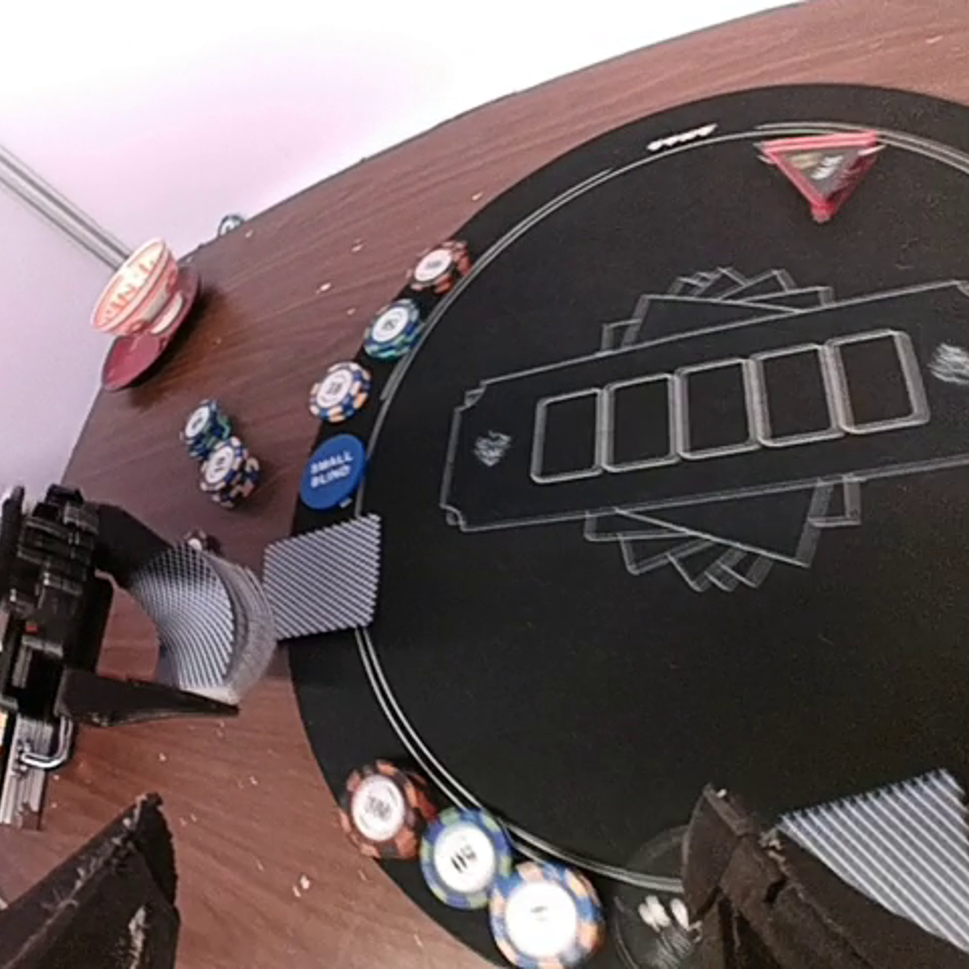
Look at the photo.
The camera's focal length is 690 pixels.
(1) Before approaching the red triangle marker, how far must I move horizontally and vertically to be lined up, in centimetres? Just the number. Use signs: + is right and down.
Solution: [20.3, -12.0]
(2) Is the gripper going to be short of the red triangle marker even after moving 10 cm in the direction it points?
Solution: yep
